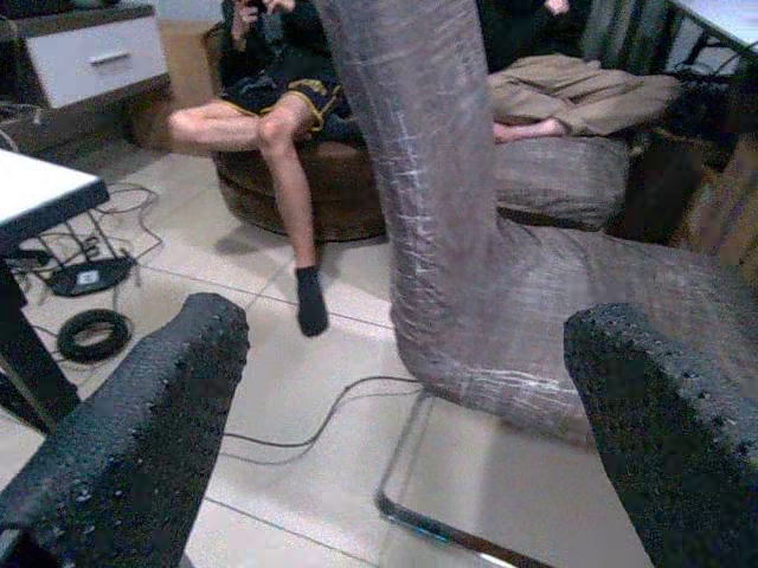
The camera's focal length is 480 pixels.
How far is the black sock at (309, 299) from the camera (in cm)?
134.3
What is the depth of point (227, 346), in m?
0.090
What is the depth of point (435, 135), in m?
0.549
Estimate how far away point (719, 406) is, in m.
0.065
